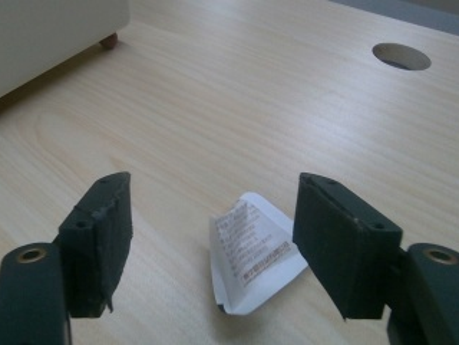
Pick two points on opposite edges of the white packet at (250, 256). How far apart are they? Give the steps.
Real size ≈ 4.0 cm
Edge pixels: (218, 216), (278, 291)
Size in pixels = √((278 − 218)² + (291 − 216)²) = 96 px
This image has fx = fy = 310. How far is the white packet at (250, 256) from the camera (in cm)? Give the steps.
Distance = focal length × real size ÷ size in pixels = 310 × 4.0 ÷ 96 = 12.9 cm
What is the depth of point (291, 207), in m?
0.171
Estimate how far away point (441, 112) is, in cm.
23.0
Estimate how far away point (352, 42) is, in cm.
29.7
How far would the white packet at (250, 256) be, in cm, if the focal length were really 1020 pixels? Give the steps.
Distance = focal length × real size ÷ size in pixels = 1020 × 4.0 ÷ 96 = 42.5 cm
